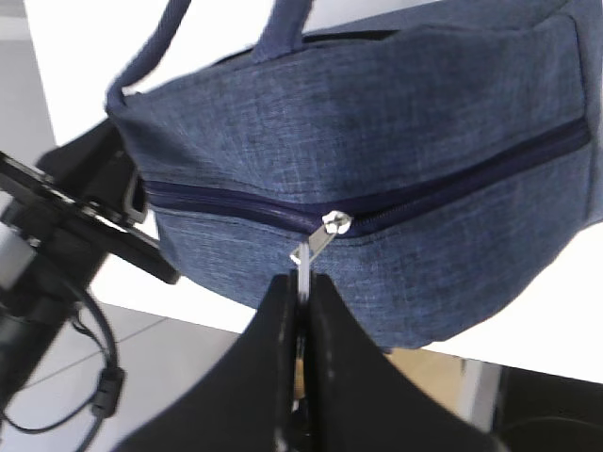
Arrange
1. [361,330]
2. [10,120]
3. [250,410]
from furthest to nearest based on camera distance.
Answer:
[10,120] > [361,330] > [250,410]

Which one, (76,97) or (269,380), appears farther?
(76,97)

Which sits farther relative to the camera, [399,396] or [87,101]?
[87,101]

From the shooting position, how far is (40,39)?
63.3 centimetres

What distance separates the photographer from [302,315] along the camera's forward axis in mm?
104

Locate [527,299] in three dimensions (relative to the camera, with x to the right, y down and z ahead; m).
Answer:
(0.152, 0.062, 0.317)

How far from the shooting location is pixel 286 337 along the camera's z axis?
8.7 cm

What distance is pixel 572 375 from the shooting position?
0.312 m

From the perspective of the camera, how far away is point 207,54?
444 mm

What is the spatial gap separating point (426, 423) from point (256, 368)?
28 millimetres

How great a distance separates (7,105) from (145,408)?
0.731 metres

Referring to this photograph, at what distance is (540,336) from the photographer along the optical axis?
1.044ft

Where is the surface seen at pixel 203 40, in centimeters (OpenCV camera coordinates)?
(-9.5, -16.0, 44.3)

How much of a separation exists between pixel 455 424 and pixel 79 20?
634 millimetres

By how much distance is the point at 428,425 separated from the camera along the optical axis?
0.060 metres

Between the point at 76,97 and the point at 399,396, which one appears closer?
the point at 399,396

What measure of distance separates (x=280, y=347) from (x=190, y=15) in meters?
0.431

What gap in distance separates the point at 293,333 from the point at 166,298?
550mm

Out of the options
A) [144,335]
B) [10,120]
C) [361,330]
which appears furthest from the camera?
[144,335]

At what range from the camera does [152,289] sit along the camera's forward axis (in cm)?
62.1

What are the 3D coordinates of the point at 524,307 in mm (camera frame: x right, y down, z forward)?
(151, 68, 320)

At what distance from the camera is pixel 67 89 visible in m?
0.625
